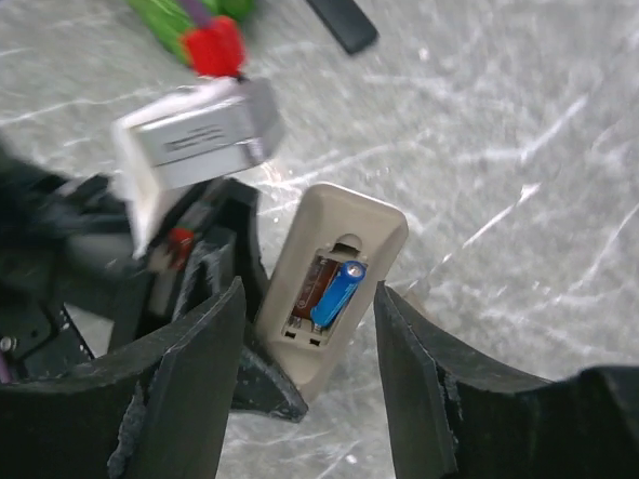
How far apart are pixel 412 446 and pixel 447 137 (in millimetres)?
383

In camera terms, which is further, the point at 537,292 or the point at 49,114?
the point at 49,114

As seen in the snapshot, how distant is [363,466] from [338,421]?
4.2 cm

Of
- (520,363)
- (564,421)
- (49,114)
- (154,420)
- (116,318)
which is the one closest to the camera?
(564,421)

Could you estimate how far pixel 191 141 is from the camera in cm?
13.7

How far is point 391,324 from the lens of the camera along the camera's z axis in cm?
10.9

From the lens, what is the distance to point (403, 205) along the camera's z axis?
1.335ft

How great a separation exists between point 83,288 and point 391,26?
407mm

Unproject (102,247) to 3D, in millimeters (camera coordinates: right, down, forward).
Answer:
(-93, 3, 182)

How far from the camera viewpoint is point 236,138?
0.14 m

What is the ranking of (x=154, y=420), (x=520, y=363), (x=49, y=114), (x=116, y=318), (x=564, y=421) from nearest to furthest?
(x=564, y=421) → (x=154, y=420) → (x=116, y=318) → (x=520, y=363) → (x=49, y=114)

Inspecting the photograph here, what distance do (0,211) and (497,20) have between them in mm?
483

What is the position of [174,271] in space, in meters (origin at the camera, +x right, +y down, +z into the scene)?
(-0.059, 0.013, 0.173)

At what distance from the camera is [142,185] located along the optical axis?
0.480ft

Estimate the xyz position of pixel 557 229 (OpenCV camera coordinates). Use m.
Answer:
(0.226, -0.009, 0.400)

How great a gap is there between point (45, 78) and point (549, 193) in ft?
1.72

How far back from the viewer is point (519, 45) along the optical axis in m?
0.45

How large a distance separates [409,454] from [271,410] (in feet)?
0.50

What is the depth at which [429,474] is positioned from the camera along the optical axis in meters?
0.07

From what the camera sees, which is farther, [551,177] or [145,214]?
[551,177]

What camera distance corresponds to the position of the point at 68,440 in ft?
0.17

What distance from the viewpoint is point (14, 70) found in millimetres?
445

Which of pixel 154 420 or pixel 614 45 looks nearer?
pixel 154 420
